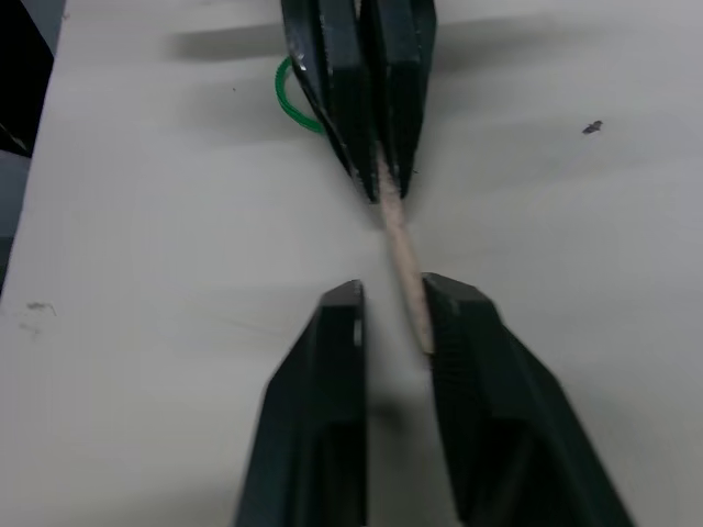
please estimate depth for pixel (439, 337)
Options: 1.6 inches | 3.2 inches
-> 3.2 inches
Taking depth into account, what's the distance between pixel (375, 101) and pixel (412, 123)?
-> 0.4 inches
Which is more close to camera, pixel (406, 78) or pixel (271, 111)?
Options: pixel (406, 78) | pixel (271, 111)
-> pixel (406, 78)
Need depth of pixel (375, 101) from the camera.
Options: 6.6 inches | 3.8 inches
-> 3.8 inches
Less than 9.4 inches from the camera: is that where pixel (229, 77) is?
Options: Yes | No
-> Yes
